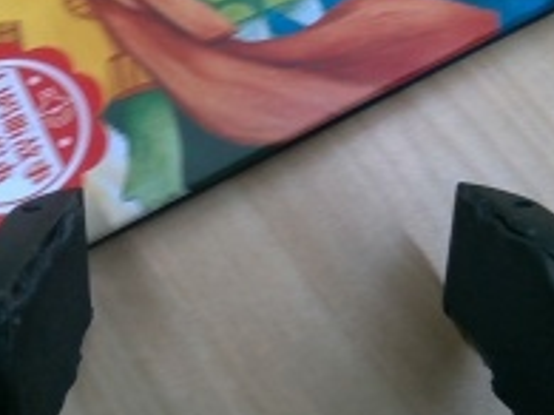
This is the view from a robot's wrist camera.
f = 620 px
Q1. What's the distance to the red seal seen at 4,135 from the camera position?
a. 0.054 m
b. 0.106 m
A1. b.

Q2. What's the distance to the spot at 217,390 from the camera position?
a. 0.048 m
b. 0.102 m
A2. b.

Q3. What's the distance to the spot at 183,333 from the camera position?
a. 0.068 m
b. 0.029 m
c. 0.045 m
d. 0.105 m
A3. d.

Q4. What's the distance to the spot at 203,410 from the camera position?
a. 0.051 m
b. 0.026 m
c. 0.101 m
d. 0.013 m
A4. c.

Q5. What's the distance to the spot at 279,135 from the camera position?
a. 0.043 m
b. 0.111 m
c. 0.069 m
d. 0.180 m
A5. b.

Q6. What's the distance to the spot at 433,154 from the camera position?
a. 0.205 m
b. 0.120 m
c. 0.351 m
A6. b.

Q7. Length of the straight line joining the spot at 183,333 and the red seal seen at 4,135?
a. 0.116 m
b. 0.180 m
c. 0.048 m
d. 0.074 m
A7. c.

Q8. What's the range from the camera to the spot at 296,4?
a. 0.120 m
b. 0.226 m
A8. a.

